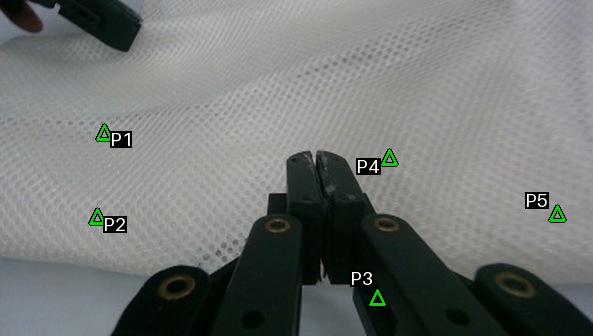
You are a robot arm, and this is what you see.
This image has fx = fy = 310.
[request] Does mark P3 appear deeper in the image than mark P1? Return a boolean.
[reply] false
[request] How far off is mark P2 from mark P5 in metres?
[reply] About 0.216m, straight-line.
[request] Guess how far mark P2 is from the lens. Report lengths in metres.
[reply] It's about 0.154m away.
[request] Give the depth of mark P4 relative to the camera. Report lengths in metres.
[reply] I'd estimate 0.153m.
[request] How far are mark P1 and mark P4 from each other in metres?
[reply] It comes to 0.169m.
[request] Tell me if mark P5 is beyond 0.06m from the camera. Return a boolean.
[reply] true
